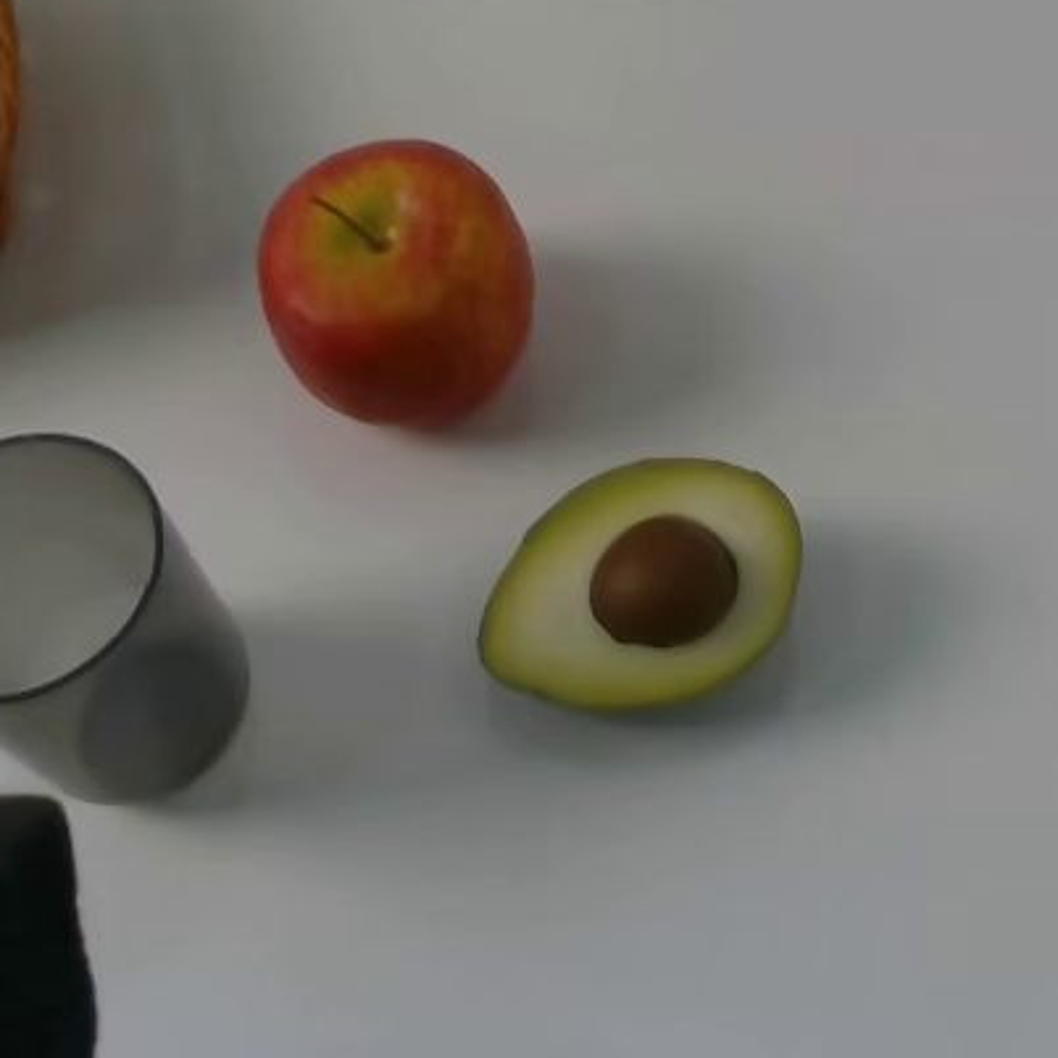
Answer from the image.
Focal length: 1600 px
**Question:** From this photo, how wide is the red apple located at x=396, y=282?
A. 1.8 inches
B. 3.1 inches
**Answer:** B.

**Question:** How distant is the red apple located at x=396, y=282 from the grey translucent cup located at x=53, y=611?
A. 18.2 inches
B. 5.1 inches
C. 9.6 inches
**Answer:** B.

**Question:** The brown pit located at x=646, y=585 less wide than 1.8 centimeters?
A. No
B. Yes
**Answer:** A.

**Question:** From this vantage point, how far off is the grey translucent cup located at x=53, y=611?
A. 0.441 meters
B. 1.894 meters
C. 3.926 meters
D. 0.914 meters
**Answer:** A.

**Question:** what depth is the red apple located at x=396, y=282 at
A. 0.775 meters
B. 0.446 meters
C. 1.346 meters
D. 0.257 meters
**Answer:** B.

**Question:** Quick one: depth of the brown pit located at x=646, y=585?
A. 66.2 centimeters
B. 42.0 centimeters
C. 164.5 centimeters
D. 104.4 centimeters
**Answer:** B.

